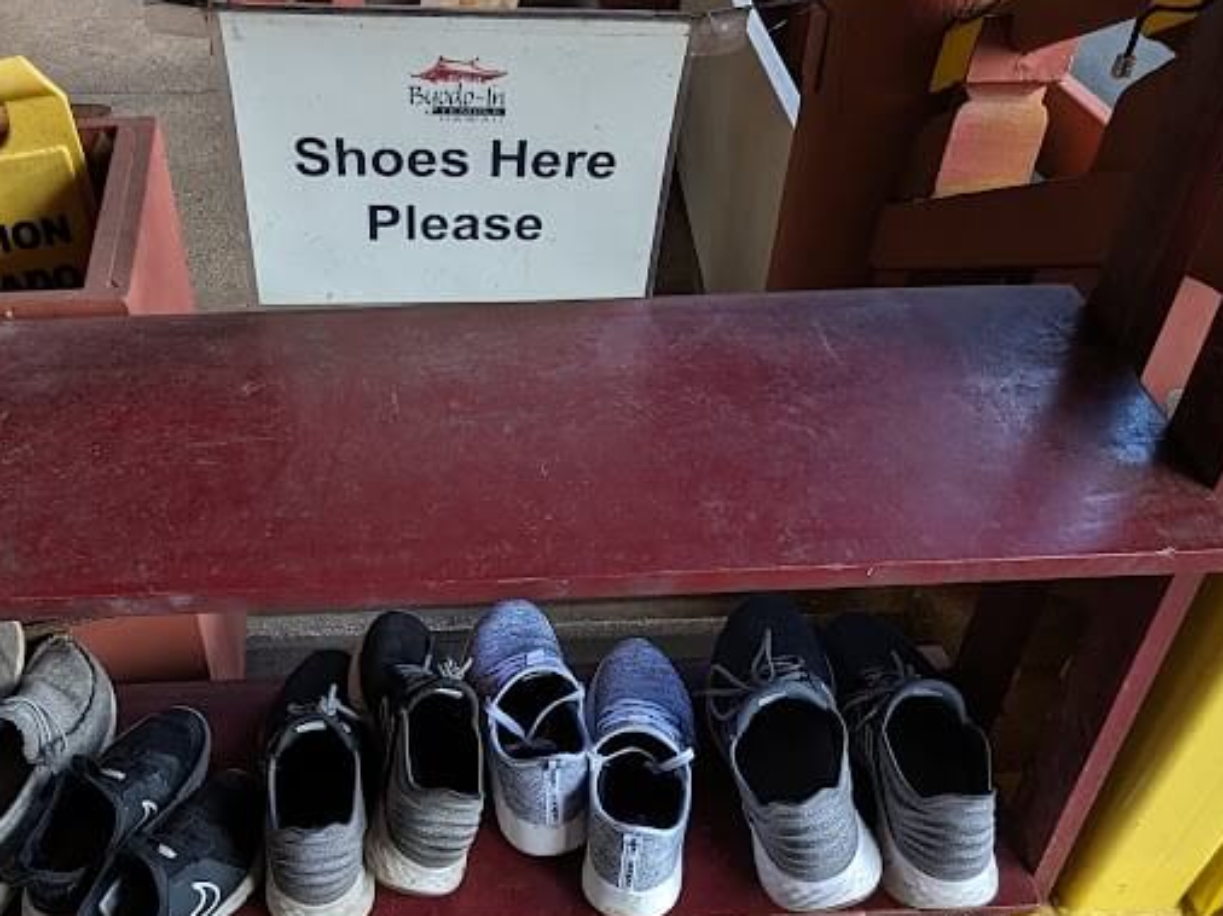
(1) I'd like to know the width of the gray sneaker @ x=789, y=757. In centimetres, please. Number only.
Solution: 9.5
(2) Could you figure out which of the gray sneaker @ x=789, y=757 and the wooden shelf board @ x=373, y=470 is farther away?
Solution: gray sneaker
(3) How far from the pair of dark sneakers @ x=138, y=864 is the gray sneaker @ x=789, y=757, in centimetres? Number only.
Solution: 53.1
